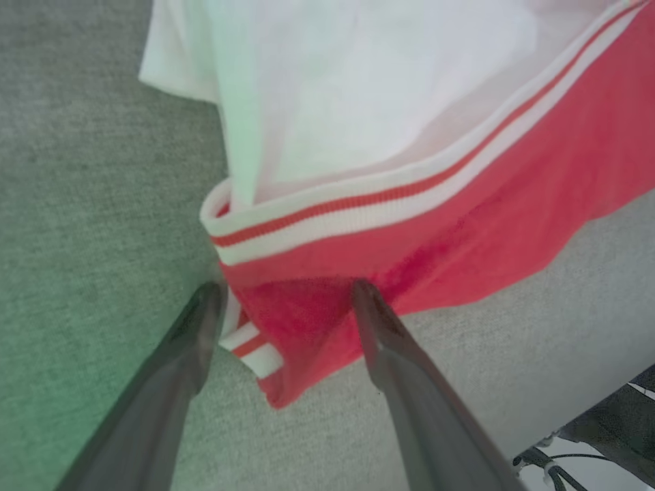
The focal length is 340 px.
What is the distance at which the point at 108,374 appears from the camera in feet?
0.272

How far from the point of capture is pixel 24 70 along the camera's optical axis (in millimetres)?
63

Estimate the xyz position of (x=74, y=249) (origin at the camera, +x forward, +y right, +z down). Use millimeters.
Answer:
(73, -61, 1)

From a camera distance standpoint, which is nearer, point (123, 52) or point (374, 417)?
point (123, 52)

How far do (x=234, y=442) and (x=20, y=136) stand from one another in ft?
0.341

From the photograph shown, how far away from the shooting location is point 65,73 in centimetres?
6.6

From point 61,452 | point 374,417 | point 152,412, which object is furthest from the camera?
point 374,417

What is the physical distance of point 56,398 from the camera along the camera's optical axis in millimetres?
79

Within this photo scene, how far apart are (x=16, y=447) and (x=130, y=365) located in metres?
0.037

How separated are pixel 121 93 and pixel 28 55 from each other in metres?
0.021

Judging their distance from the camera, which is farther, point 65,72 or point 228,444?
point 228,444

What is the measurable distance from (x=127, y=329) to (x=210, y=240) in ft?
0.105

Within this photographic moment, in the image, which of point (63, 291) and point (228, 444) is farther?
point (228, 444)

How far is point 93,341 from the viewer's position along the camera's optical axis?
0.080 m

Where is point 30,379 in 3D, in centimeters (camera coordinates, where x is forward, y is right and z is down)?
(7.5, -7.6, 3.5)

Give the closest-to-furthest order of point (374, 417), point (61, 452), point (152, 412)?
1. point (152, 412)
2. point (61, 452)
3. point (374, 417)

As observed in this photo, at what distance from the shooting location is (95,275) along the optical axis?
0.077 m

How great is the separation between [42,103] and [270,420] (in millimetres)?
109

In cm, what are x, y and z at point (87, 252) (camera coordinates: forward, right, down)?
(7.5, -5.9, 0.2)

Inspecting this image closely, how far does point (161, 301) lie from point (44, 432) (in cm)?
4.8

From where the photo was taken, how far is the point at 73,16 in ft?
0.213

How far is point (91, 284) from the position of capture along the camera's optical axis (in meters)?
0.077

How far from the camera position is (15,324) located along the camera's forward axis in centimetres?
7.1
